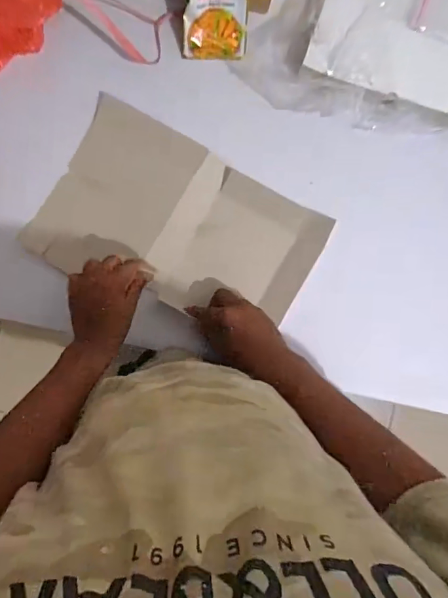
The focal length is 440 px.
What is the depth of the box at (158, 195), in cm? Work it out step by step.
Opposite edges: (66, 171), (294, 301)
True size ~ 34.7 cm
Size in the image = sqrt((294 - 66)**2 + (301 - 171)**2) = 262 px
Distance from the camera = focal length * true size / size in the image = 440 * 34.7 / 262 = 58.3 cm
